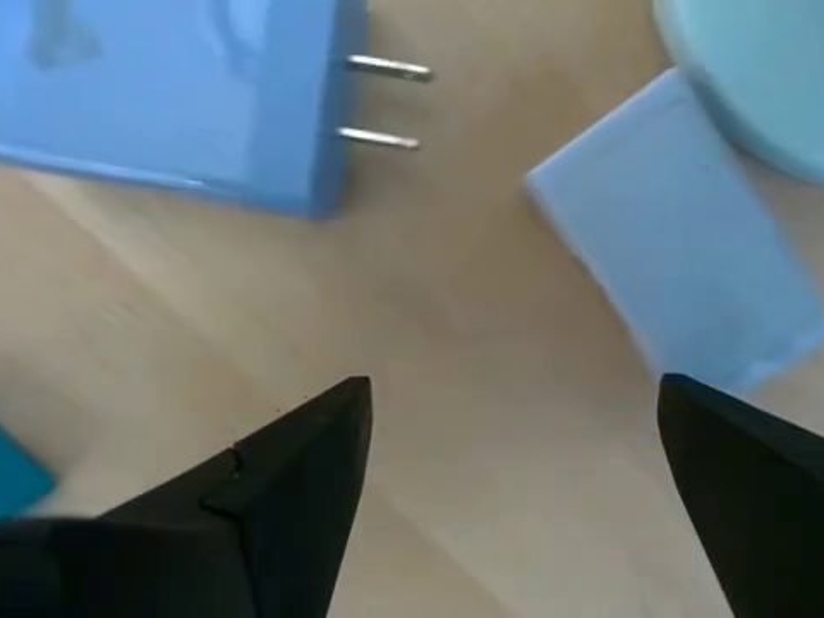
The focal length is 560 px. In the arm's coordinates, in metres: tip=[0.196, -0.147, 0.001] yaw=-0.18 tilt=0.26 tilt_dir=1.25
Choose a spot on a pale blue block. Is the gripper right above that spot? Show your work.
Pale blue block: pixel (646, 196)
Spot straight below the gripper: (513, 381)
Offset right in the image ≈ 0.023 m
Offset up in the image ≈ 0.040 m
Image right, in the arm's axes = (cos(yaw), sin(yaw)) = (cos(-0.18), sin(-0.18)) = (0.984, -0.179)
Image up, in the arm's axes = (-sin(yaw), cos(yaw)) = (0.179, 0.984)
Move = offset right × image right + offset up × image up = 0.023 × (0.984, -0.179) + 0.040 × (0.179, 0.984) = (0.030, 0.035) m
New position = tip + move = (0.196, -0.147) + (0.030, 0.035) = (0.226, -0.112) m
Length of the move = √(0.030² + 0.035²) = 0.046 m
Lined up (within 0.02 m)? 0.046 ≥ 0.02, so no
